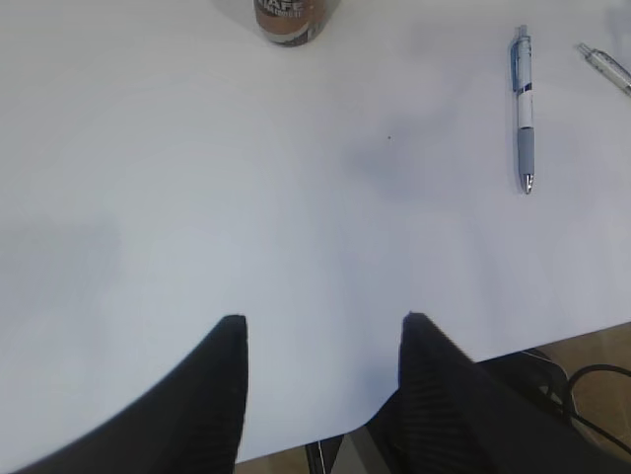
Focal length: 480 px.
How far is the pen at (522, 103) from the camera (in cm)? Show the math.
Physical size ≈ 14.9 cm
Endpoints: (520, 27), (525, 193)
Apparent size = sqrt((525 - 520)^2 + (193 - 27)^2) = 166 px
Distance from the camera = focal length * physical size / apparent size = 480 * 14.9 / 166 = 43.1 cm
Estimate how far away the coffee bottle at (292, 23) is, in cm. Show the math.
Physical size ≈ 5.1 cm
Endpoints: (258, 23), (321, 23)
Apparent size = 321 - 258 = 63 px
Distance from the camera = focal length * physical size / apparent size = 480 * 5.1 / 63 = 38.9 cm
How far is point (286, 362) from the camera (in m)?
0.372
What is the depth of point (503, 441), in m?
0.069
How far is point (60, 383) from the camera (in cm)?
35.8
